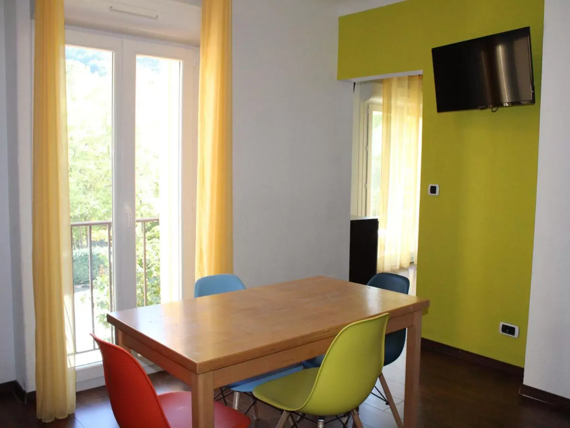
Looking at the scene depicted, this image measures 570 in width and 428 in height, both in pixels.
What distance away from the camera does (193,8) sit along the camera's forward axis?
3.83 meters

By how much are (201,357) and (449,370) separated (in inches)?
105

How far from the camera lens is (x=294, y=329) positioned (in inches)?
86.4

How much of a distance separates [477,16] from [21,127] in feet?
10.9

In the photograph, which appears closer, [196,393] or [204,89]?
[196,393]

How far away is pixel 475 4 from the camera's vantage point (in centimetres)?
397

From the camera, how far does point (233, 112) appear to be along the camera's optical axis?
425 cm

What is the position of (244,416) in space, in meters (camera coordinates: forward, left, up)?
(2.18, 0.17, -0.85)

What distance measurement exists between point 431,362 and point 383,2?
3.10 metres

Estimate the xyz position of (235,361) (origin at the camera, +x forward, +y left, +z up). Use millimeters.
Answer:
(1912, 182, -544)

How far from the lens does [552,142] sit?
3314mm

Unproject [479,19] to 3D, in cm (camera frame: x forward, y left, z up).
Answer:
(396, -149, 149)

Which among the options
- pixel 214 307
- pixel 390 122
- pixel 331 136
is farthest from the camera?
pixel 390 122

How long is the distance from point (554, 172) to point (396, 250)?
398 centimetres

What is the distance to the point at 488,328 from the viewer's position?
4.01m

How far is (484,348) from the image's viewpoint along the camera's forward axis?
404 centimetres

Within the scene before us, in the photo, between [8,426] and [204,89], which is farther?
[204,89]

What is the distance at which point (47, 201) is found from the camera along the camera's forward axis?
309 cm

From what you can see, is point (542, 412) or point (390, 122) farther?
point (390, 122)

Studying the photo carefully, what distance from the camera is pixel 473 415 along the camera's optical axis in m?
3.17

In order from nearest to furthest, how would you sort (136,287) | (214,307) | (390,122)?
(214,307)
(136,287)
(390,122)

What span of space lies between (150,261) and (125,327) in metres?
1.78

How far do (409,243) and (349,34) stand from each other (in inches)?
140
